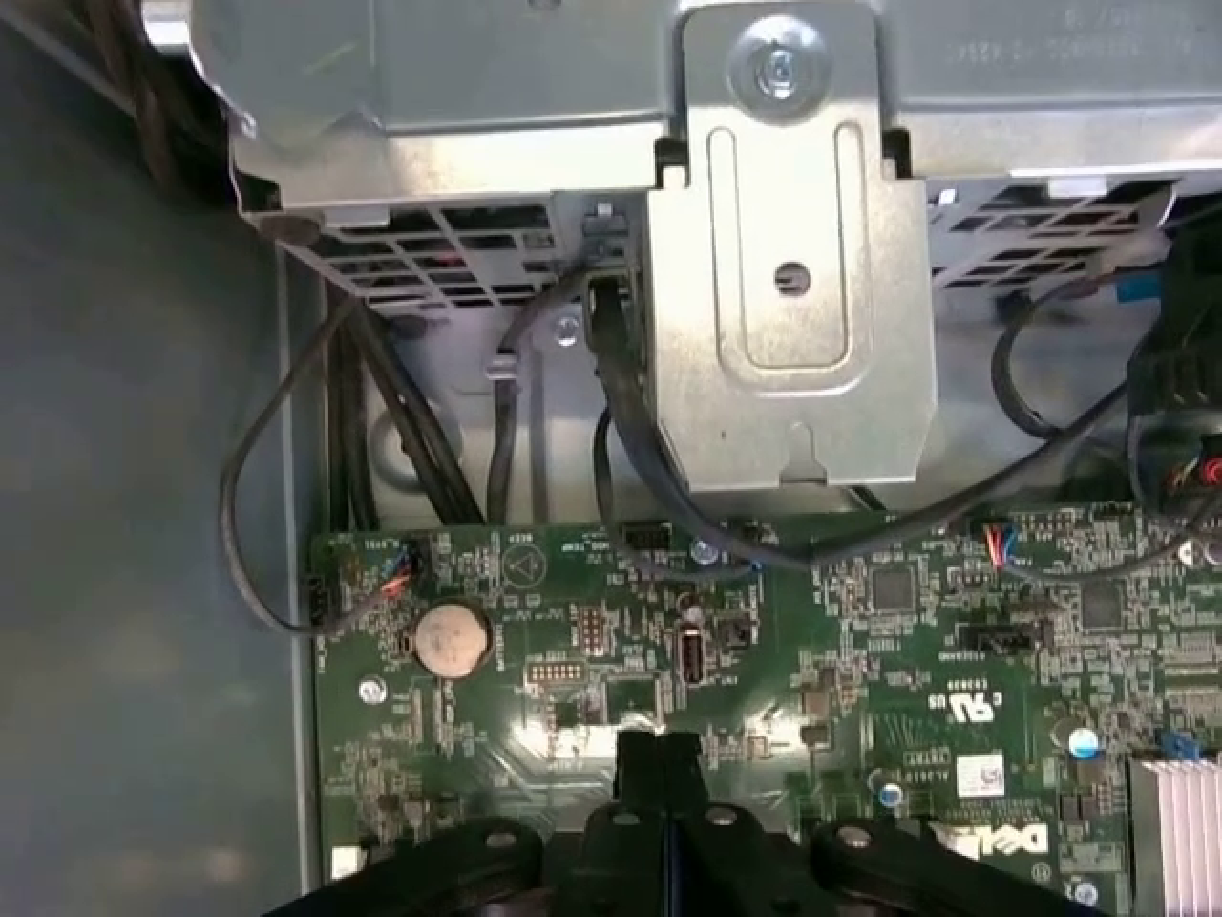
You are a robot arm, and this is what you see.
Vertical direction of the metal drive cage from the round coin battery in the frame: up
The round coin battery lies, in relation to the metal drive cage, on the left side of it in the image.
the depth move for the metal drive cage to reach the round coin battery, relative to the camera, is farther
